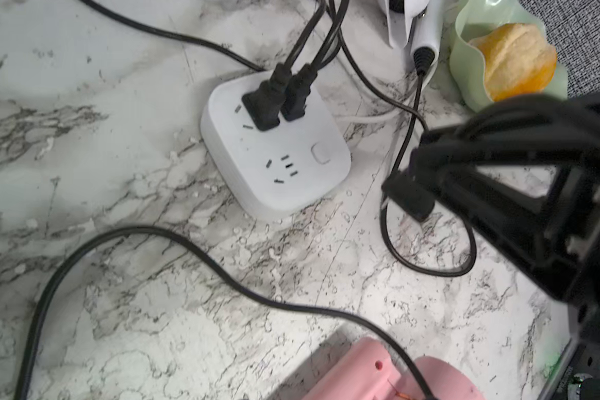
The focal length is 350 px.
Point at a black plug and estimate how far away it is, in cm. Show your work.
Location: (298, 89)
Edge pixels: (289, 120), (307, 64)
Apparent size = √((307 - 289)² + (120 - 64)²) = 59 px
Actual size ≈ 3.9 cm
Distance = focal length × actual size / apparent size = 350 × 3.9 / 59 = 23.1 cm
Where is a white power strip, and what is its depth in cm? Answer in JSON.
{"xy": [281, 166], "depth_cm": 24.5}
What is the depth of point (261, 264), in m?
0.248
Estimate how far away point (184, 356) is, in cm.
20.7
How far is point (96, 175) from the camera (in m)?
0.208
